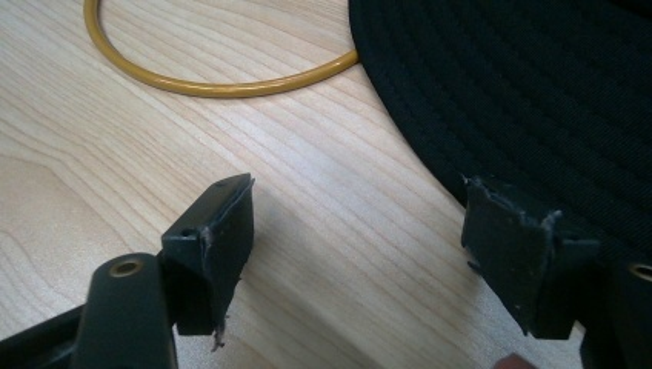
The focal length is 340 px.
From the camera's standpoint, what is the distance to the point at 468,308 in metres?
0.097

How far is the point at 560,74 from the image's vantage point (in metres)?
0.102

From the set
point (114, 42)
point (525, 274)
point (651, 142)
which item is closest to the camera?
point (525, 274)

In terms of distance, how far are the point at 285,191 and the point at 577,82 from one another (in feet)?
0.317

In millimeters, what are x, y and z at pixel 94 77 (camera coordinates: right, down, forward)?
(-101, -47, 145)

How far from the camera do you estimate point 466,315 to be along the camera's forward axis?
9.6 centimetres

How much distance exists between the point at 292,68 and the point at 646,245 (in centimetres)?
13.4

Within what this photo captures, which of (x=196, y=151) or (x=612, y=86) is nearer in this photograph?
(x=612, y=86)

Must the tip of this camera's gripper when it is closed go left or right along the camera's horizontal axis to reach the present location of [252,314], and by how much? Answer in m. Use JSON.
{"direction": "left", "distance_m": 0.030}

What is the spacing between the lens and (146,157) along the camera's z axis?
0.407 ft

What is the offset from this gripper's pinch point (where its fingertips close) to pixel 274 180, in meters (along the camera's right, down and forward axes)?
(-0.027, -0.008, 0.006)

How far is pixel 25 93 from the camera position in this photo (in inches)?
5.55

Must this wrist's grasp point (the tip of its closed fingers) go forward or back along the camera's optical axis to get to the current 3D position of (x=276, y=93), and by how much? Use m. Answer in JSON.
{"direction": "forward", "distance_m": 0.026}

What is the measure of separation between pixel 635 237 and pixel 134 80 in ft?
0.611

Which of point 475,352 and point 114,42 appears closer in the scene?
point 475,352

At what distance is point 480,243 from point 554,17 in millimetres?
77

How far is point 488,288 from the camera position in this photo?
100mm

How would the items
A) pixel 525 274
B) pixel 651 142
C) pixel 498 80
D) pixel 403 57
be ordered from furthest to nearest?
pixel 403 57, pixel 498 80, pixel 651 142, pixel 525 274

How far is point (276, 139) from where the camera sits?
0.418 ft

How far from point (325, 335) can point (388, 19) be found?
127 mm

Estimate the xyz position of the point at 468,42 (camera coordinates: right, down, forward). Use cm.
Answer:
(5.1, -5.1, 11.9)

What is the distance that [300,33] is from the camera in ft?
0.516

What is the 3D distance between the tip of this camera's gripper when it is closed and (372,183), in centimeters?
1.2

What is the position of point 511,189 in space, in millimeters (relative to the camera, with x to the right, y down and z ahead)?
(45, 1, 80)

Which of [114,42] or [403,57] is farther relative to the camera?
[114,42]

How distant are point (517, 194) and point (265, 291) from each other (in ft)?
0.240

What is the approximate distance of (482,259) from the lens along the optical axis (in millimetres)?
82
